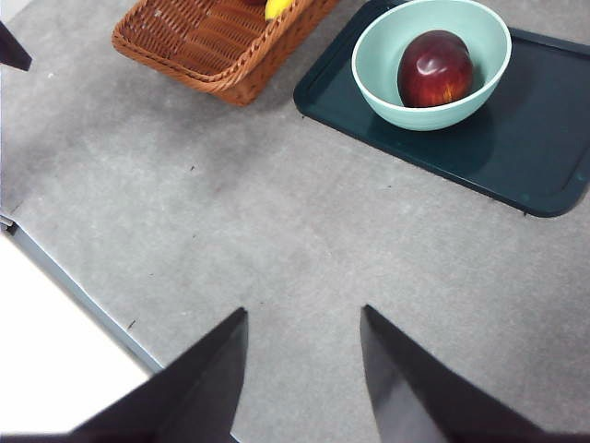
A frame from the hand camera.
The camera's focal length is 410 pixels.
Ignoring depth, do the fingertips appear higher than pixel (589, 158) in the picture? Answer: no
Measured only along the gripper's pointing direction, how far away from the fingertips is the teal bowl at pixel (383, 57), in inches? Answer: 11.5 in
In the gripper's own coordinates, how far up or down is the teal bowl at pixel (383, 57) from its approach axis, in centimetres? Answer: 7.3 cm up
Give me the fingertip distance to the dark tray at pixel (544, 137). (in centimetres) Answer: 29.6 cm
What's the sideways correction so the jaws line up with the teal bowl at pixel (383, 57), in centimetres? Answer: 7.1 cm to the right
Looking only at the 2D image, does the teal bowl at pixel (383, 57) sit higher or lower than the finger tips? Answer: higher
